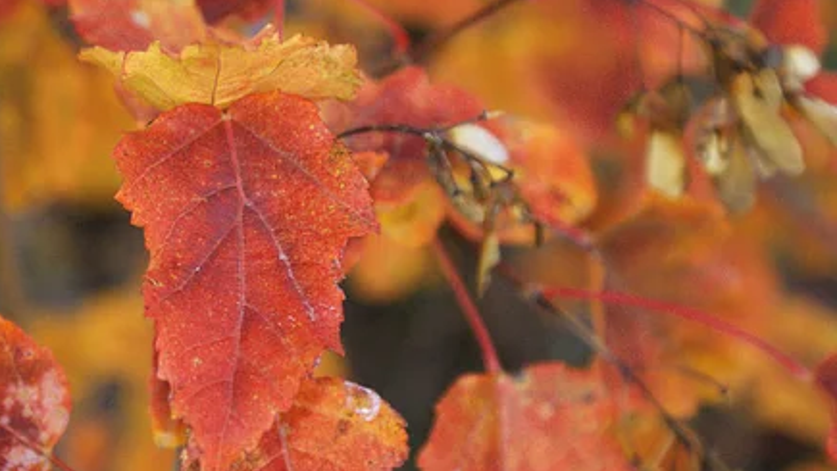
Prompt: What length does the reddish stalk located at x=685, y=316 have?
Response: Approximately 5.6 cm.

